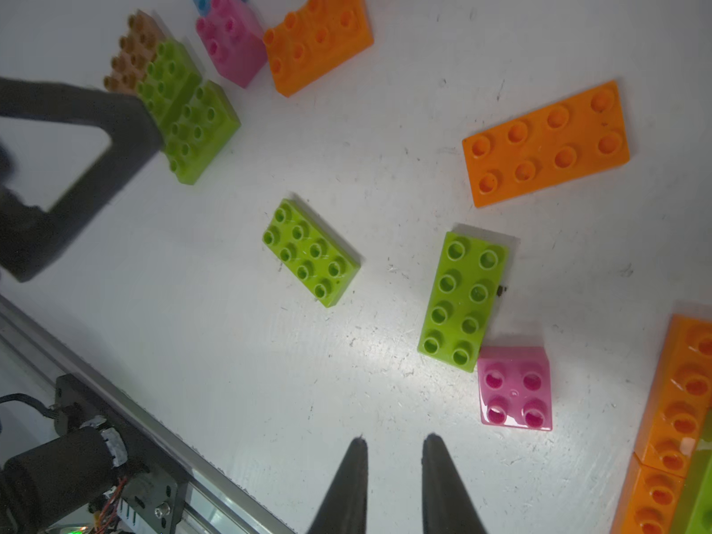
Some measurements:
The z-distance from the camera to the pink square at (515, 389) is 5.3 in.
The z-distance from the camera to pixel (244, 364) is 8.8 in.
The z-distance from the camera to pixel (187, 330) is 9.7 in.
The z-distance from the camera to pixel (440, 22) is 5.6 in.
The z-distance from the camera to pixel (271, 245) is 7.4 in.
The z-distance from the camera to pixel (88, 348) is 12.2 in.
